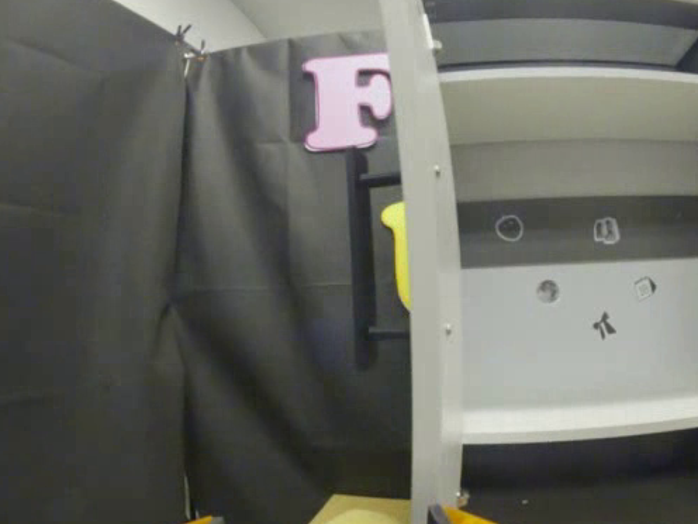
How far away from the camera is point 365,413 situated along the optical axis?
35.58 inches

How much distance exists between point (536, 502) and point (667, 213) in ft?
1.970

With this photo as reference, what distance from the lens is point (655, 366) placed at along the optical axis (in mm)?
647

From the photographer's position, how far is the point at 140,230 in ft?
3.217

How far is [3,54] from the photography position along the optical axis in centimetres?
61.7

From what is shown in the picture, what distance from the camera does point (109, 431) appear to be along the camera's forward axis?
77.4 cm

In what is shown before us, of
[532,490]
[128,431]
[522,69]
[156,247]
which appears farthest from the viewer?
[156,247]

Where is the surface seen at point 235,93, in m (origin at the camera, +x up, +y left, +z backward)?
(0.509, 0.291, -1.090)

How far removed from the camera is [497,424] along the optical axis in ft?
1.561

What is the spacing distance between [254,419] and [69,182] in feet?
2.374

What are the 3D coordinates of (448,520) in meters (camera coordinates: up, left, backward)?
(-0.103, -0.037, -0.133)

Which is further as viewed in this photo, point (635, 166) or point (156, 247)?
point (156, 247)

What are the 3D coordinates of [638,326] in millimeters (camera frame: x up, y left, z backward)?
(-117, -507, -664)

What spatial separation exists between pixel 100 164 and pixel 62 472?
747 mm

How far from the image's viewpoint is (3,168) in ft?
2.102

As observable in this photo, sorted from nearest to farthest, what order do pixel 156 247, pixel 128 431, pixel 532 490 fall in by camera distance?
1. pixel 532 490
2. pixel 128 431
3. pixel 156 247

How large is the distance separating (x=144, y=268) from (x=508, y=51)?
930 millimetres

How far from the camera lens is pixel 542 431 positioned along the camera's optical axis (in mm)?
427

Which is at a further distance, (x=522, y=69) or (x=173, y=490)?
(x=173, y=490)

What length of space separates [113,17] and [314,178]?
2.527 ft

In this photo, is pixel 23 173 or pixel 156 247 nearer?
pixel 23 173

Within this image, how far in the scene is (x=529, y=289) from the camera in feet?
2.369

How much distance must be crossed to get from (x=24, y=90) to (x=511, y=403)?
43.14 inches
